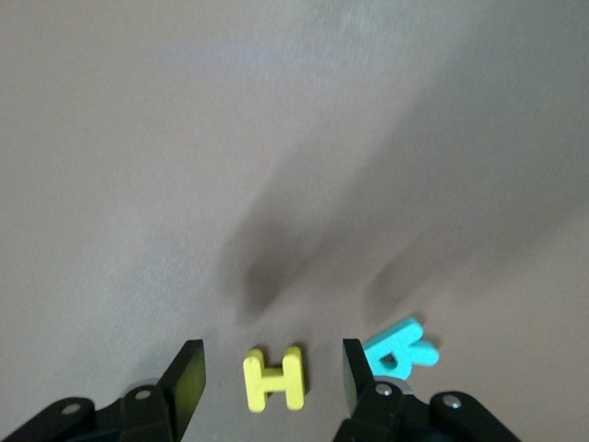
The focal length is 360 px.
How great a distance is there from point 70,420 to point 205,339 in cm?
9.3

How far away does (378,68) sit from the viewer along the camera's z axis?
0.528 ft

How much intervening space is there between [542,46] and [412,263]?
113 millimetres

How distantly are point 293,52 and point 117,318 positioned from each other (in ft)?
0.531

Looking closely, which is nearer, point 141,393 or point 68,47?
point 141,393

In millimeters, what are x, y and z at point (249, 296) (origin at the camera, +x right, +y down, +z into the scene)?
(-24, 38, 184)

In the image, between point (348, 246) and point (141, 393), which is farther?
point (348, 246)

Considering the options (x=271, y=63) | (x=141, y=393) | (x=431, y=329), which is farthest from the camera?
(x=431, y=329)

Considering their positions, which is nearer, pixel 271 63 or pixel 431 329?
pixel 271 63

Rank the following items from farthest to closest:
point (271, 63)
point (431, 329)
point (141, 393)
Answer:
point (431, 329) → point (271, 63) → point (141, 393)

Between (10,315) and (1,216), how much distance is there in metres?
0.054

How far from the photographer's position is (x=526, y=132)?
0.536 ft

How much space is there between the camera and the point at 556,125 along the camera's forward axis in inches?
6.39

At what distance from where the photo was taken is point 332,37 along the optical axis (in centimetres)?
15.9

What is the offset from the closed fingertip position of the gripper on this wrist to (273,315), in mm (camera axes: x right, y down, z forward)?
(-1, -11, 22)

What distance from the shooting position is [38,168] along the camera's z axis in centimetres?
17.6

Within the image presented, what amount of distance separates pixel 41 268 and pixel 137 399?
0.391ft

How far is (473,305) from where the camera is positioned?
0.180m

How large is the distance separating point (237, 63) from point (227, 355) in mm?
148

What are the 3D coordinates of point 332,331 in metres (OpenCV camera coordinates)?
(0.019, 0.057, 0.186)

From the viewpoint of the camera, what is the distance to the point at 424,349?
17.7 cm

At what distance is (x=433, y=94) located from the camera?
0.162 m

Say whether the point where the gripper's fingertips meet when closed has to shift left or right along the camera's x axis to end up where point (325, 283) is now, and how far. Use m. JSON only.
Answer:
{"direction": "right", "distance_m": 0.025}

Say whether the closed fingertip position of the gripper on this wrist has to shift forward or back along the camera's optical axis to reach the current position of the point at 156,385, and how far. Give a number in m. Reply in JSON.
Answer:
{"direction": "back", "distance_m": 0.047}

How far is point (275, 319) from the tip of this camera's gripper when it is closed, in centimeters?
2.4

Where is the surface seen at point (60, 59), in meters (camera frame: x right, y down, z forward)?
(-0.111, -0.077, 0.166)

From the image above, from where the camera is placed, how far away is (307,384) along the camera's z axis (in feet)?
0.631
